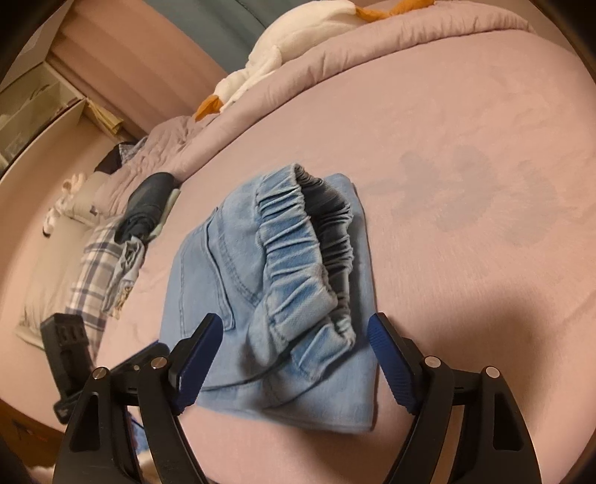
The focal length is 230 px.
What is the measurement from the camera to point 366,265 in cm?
13.1

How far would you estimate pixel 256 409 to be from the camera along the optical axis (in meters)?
0.108

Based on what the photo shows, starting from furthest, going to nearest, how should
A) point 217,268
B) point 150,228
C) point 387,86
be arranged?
point 150,228 > point 387,86 > point 217,268

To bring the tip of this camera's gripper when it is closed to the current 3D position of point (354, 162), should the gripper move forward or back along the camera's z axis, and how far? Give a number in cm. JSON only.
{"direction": "forward", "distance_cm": 6.7}

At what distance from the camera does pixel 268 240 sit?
11.2 cm

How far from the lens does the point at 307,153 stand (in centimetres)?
25.9

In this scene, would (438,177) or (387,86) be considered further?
(387,86)

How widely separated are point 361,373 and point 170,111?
1678 mm

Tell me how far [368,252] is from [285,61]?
66.1cm

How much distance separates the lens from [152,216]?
52.2cm

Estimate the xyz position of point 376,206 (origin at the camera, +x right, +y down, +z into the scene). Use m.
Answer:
(0.056, -0.035, 0.154)

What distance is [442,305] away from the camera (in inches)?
3.76

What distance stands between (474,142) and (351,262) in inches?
5.53

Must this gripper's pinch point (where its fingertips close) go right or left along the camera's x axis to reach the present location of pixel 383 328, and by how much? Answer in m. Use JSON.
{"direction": "right", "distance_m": 0.035}

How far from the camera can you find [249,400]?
11.2 cm

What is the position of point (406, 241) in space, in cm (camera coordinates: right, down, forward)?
(6.5, -0.8, 12.6)

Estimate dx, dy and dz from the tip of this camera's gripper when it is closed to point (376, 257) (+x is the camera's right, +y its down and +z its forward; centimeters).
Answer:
(4.6, -3.5, 0.5)

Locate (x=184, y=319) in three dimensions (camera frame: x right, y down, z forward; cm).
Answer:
(-10.1, 5.8, 18.3)

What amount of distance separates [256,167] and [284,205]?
25.6 cm

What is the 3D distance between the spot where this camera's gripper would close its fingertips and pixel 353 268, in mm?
42

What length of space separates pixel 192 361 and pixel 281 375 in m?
0.051

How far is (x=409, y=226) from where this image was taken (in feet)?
0.425

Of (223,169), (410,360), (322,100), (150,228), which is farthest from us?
(150,228)

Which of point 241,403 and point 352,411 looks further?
point 241,403

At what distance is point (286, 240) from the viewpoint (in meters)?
0.109

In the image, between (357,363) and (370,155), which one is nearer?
(357,363)

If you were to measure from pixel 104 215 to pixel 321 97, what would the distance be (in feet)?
3.346
